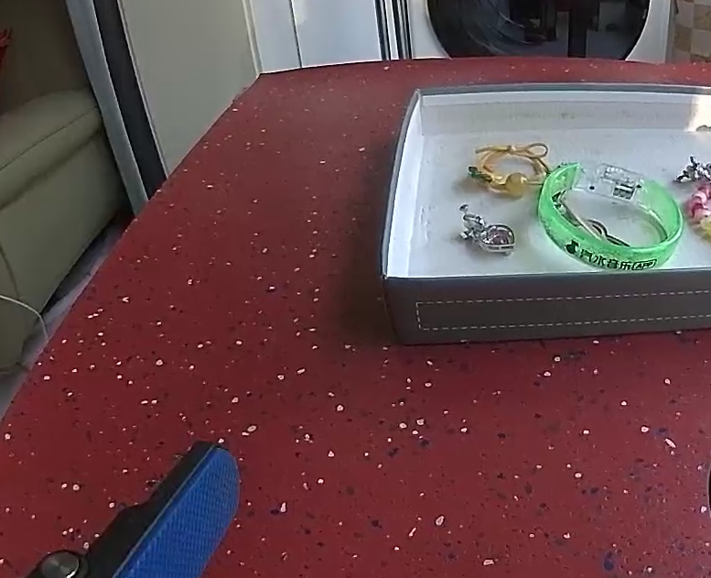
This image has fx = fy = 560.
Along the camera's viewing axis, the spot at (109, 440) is 23 cm out.
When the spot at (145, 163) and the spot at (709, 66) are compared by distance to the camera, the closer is the spot at (709, 66).
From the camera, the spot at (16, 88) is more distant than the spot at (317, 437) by 94 cm.
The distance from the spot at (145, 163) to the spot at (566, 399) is 113 cm.
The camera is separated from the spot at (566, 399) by 20 cm.
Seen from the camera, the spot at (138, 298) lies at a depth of 31 cm.
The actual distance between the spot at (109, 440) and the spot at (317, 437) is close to 10 cm.
